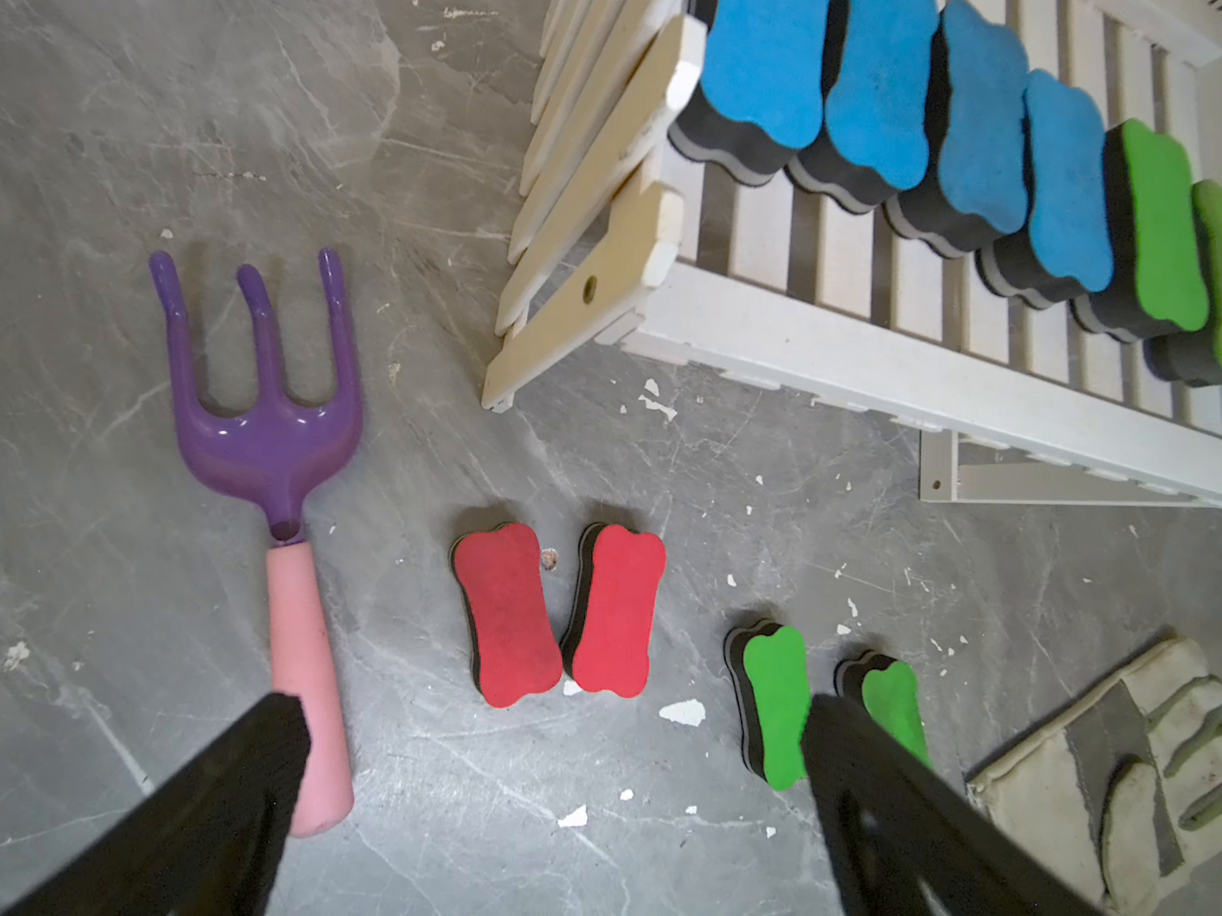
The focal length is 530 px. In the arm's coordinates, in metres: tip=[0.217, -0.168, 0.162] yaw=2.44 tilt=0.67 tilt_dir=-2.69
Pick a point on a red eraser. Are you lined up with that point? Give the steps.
Red eraser: at (497, 559)
Going straight down, the gripper lands at: (439, 589)
Error right in the image ≈ 0.024 m
Error up in the image ≈ 0.014 m
Image right, in the arm's axes = (cos(yaw), sin(yaw)) = (cos(2.44), sin(2.44)) = (-0.764, 0.645)
Image up, in the arm's axes = (-sin(yaw), cos(yaw)) = (-0.645, -0.764)
Move = error right * image right + error up * image up = 0.024 * (-0.764, 0.645) + 0.014 * (-0.645, -0.764) = (-0.027, 0.005) m
New position = tip + move = (0.217, -0.168) + (-0.027, 0.005) = (0.190, -0.163) m
Distance to move = sqrt((-0.027)^2 + 0.005^2) = 0.027 m
Lined up (within 0.02 m)? 0.027 >= 0.02, so no
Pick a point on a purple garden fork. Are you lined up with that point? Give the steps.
Purple garden fork: at (269, 453)
Going straight down, the gripper lands at: (439, 589)
Error right in the image ≈ -0.073 m
Error up in the image ≈ 0.056 m
Image right, in the arm's axes = (cos(yaw), sin(yaw)) = (cos(2.44), sin(2.44)) = (-0.764, 0.645)
Image up, in the arm's axes = (-sin(yaw), cos(yaw)) = (-0.645, -0.764)
Move = error right * image right + error up * image up = -0.073 * (-0.764, 0.645) + 0.056 * (-0.645, -0.764) = (0.020, -0.090) m
New position = tip + move = (0.217, -0.168) + (0.020, -0.090) = (0.237, -0.258) m
Distance to move = sqrt(0.020^2 + (-0.090)^2) = 0.092 m
Lined up (within 0.02 m)? 0.092 >= 0.02, so no
